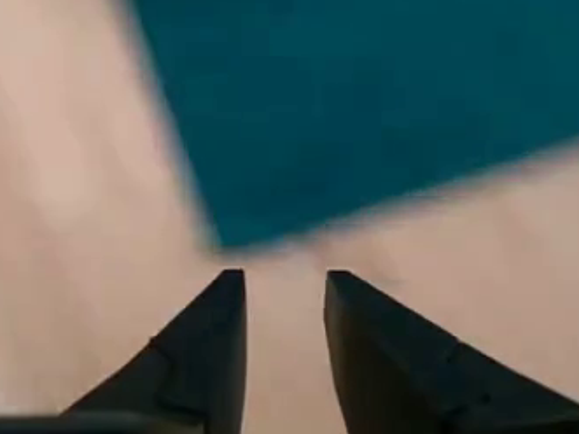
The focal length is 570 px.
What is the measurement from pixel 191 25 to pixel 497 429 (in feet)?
0.566

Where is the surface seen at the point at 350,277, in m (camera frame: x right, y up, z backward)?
(0.011, -0.011, -0.102)

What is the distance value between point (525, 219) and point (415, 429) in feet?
0.462

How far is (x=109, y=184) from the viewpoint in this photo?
0.178 m

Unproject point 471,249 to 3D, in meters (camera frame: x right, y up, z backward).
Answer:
(0.058, -0.010, -0.190)

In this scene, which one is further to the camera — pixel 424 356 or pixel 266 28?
pixel 266 28

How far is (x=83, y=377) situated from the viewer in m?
0.164

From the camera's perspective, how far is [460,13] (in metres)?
0.209

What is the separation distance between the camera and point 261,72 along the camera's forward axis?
0.638ft

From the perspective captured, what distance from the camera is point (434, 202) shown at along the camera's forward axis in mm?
192

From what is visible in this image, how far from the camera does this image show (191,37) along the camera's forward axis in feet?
0.637

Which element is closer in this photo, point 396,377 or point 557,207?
point 396,377

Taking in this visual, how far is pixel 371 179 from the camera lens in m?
0.191

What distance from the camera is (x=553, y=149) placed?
0.202 m

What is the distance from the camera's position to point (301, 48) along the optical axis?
19.9 cm

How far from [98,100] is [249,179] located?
0.187 ft

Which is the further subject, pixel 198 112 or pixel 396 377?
pixel 198 112

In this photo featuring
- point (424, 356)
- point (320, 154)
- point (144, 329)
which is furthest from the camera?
point (320, 154)

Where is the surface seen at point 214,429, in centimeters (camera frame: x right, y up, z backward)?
(-0.8, -2.3, -6.3)

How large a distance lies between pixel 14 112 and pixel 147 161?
0.048 m

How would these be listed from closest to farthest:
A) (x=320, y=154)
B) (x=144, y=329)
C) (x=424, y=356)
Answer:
(x=424, y=356) → (x=144, y=329) → (x=320, y=154)

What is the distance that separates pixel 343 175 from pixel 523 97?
72 millimetres
